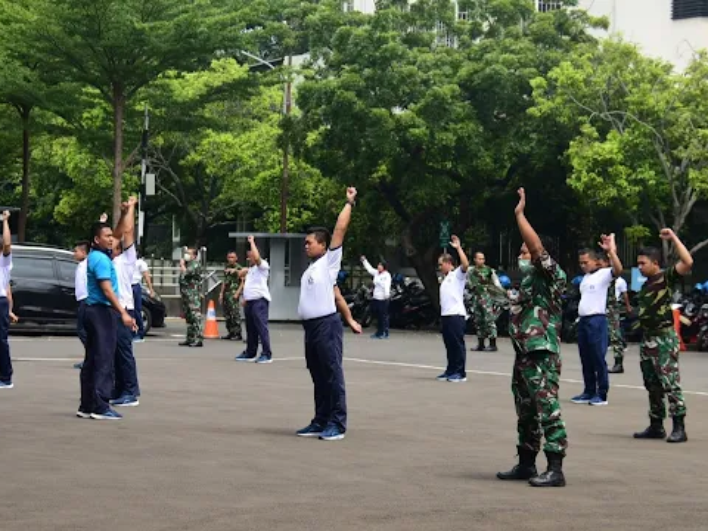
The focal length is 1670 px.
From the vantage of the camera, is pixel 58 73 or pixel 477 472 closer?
pixel 477 472

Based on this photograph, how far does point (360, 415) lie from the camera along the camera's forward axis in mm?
16579

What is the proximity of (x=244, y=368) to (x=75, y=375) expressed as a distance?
333cm

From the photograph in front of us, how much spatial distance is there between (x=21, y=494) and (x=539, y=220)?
36159 millimetres

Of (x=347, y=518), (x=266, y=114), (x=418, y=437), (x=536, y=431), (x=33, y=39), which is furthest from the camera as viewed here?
(x=266, y=114)

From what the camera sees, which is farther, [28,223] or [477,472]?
[28,223]

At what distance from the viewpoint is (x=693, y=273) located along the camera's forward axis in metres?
44.5

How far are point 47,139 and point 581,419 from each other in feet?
131

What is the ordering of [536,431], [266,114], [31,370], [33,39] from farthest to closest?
1. [266,114]
2. [33,39]
3. [31,370]
4. [536,431]

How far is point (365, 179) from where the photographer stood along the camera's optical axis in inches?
1660

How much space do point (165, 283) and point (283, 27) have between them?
386 inches

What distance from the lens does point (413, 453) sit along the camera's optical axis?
13.0m

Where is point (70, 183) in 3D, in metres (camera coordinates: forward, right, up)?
(64.49, -10.99, 3.17)

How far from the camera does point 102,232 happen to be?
15.4 m

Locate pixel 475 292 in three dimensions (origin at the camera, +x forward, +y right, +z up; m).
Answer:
(31.78, 2.32, -0.52)

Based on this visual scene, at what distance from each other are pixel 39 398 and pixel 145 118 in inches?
994

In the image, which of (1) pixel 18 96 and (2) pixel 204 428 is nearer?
(2) pixel 204 428

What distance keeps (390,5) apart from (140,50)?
685cm

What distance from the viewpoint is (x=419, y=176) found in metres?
41.8

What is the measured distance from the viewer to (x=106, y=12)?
39272mm

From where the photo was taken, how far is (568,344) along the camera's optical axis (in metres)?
35.7

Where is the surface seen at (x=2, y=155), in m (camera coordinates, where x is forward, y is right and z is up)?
(51.61, -10.90, 3.41)

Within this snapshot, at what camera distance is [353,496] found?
10391mm
